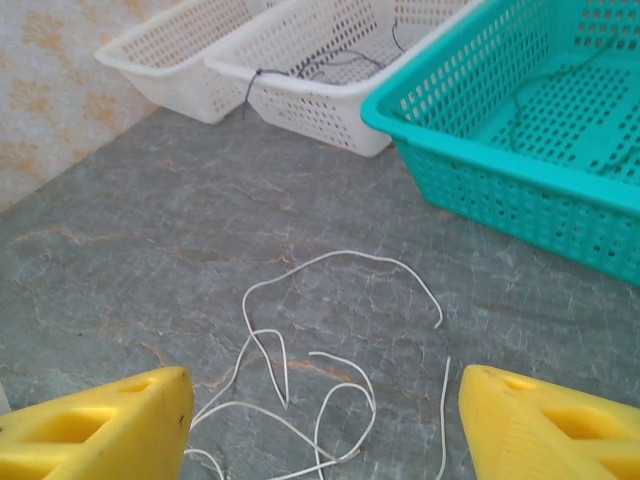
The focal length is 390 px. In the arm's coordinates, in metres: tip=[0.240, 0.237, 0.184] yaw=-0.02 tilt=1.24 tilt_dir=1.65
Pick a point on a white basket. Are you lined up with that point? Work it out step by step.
White basket: at (330, 112)
Going straight down, the gripper lands: below the picture
Gap right in the picture: about -0.019 m
Gap up in the picture: about 0.306 m
Picture right, in the arm's axes = (cos(yaw), sin(yaw)) = (cos(-0.02), sin(-0.02)) = (1.000, -0.020)
Picture up, in the arm's axes = (-sin(yaw), cos(yaw)) = (0.020, 1.000)
Move = gap right * picture right + gap up * picture up = -0.019 * (1.000, -0.020) + 0.306 * (0.020, 1.000) = (-0.013, 0.306) m
Goal = tip + move = (0.240, 0.237) + (-0.013, 0.306) = (0.227, 0.543) m
Length of the move = sqrt((-0.013)^2 + 0.306^2) = 0.306 m
Lined up (within 0.02 m)? 0.306 >= 0.02, so no
